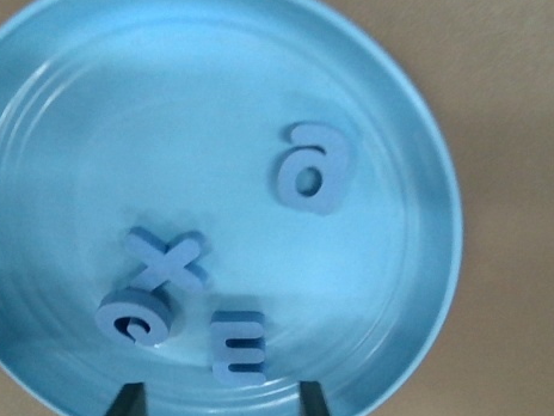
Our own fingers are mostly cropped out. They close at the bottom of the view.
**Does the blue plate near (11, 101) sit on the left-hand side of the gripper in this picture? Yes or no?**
yes

